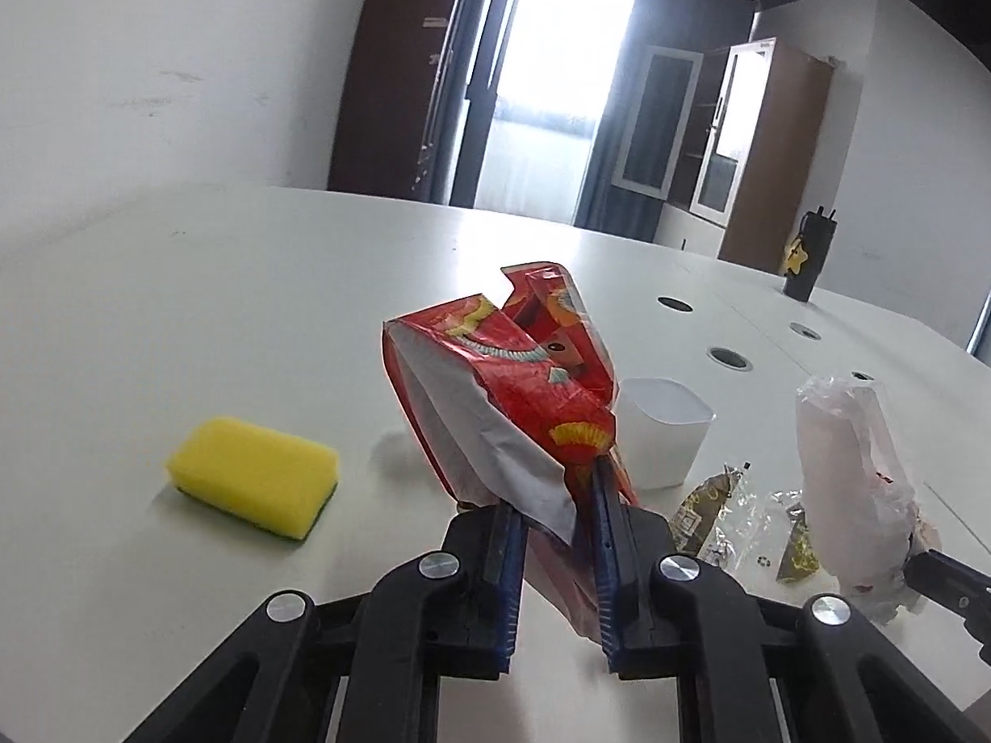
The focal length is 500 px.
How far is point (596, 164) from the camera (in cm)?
330.7
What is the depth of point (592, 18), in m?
2.976
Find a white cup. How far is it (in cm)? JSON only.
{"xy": [664, 419], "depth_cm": 33.2}
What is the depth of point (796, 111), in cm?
218.5
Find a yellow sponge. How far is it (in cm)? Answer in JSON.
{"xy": [269, 477], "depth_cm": 23.2}
